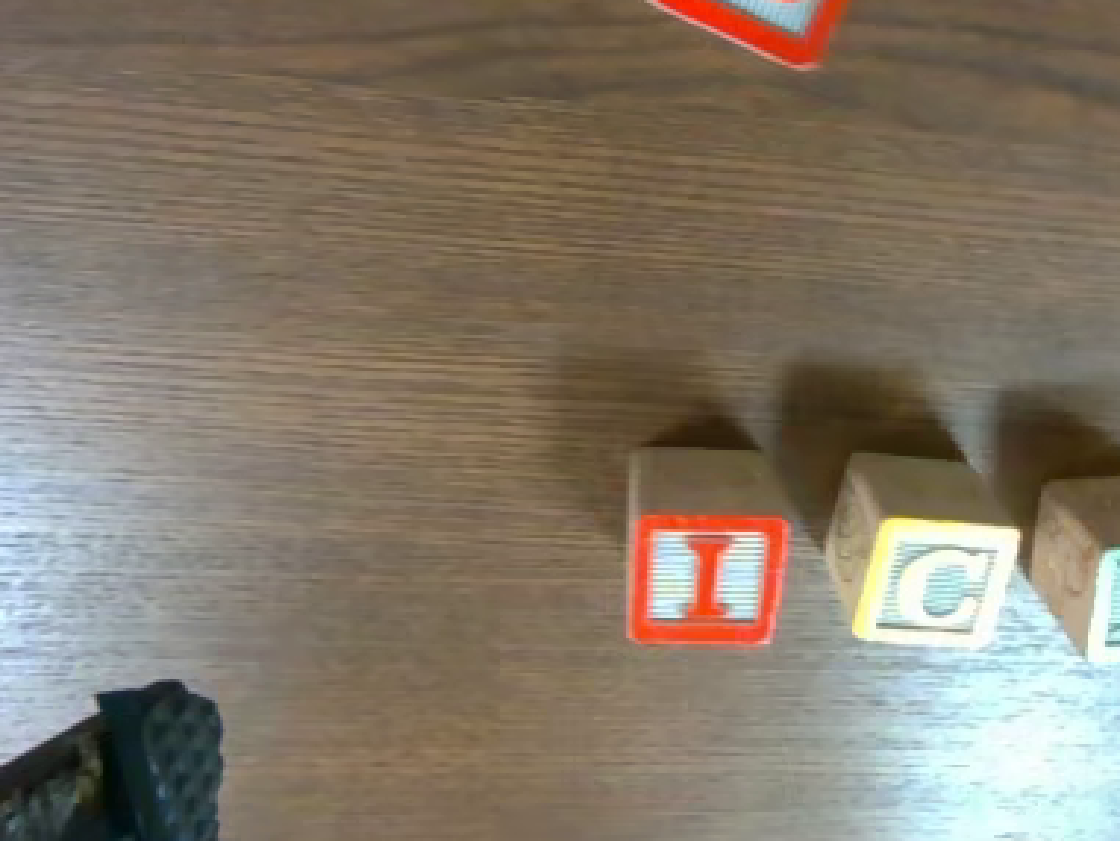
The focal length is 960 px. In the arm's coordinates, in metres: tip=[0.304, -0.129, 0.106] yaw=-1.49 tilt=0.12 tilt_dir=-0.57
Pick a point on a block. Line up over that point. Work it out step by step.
Block: at (927, 539)
Going straight down, the gripper lands at: (645, 356)
Offset right in the picture ≈ 0.056 m
Offset up in the picture ≈ -0.030 m
Picture right, in the arm's axes = (cos(yaw), sin(yaw)) = (cos(-1.49), sin(-1.49)) = (0.081, -0.997)
Picture up, in the arm's axes = (-sin(yaw), cos(yaw)) = (0.997, 0.081)
Move = offset right × picture right + offset up × picture up = 0.056 × (0.081, -0.997) + (-0.030) × (0.997, 0.081) = (-0.025, -0.058) m
New position = tip + move = (0.304, -0.129) + (-0.025, -0.058) = (0.279, -0.187) m
Length of the move = √((-0.025)² + (-0.058)²) = 0.063 m
Lined up before the move (within 0.02 m)? 0.063 ≥ 0.02, so no
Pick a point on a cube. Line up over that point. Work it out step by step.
Cube: at (709, 513)
Going straight down, the gripper lands at: (645, 356)
Offset right in the picture ≈ 0.011 m
Offset up in the picture ≈ -0.023 m
Picture right, in the arm's axes = (cos(yaw), sin(yaw)) = (cos(-1.49), sin(-1.49)) = (0.081, -0.997)
Picture up, in the arm's axes = (-sin(yaw), cos(yaw)) = (0.997, 0.081)
Move = offset right × picture right + offset up × picture up = 0.011 × (0.081, -0.997) + (-0.023) × (0.997, 0.081) = (-0.022, -0.013) m
New position = tip + move = (0.304, -0.129) + (-0.022, -0.013) = (0.282, -0.142) m
Length of the move = √((-0.022)² + (-0.013)²) = 0.026 m
Lined up before the move (within 0.02 m)? 0.026 ≥ 0.02, so no
